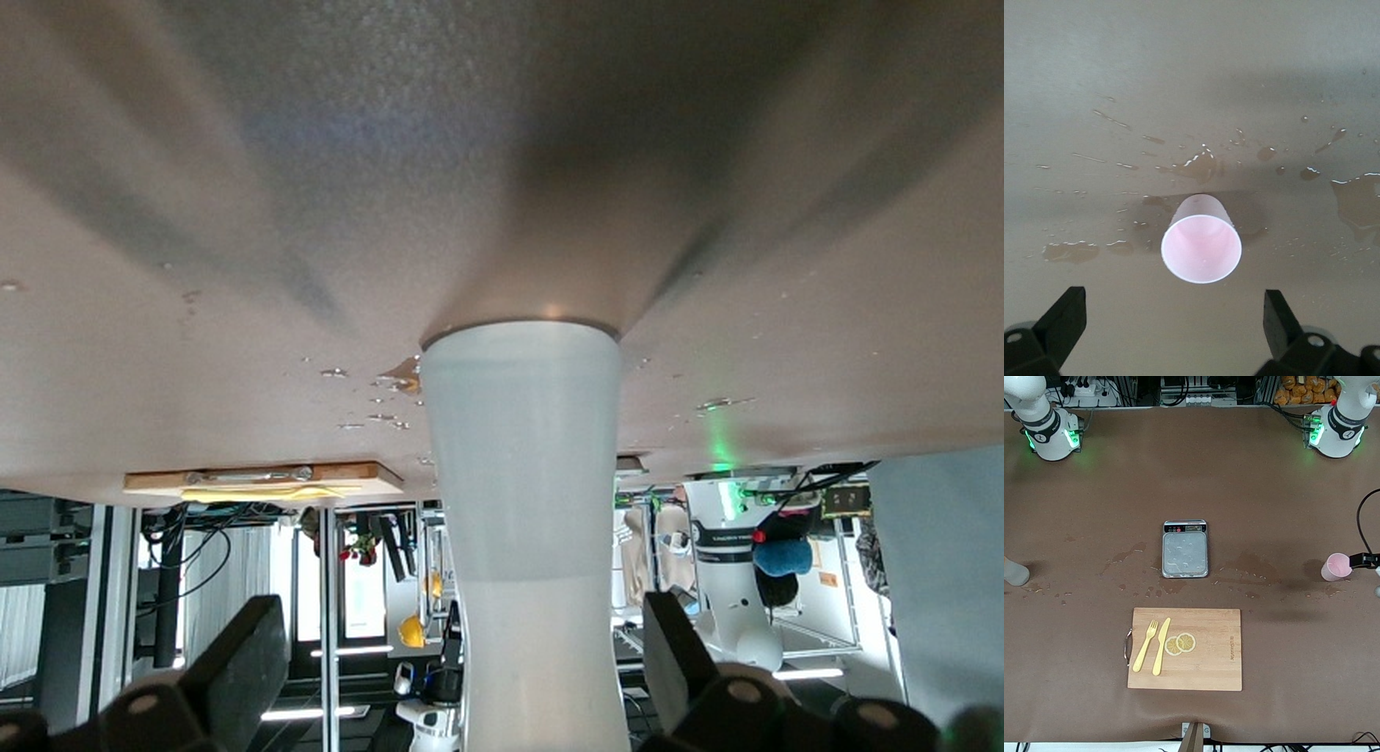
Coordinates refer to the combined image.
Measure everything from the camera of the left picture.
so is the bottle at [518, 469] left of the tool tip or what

No

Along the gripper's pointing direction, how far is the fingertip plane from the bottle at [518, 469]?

2.3cm

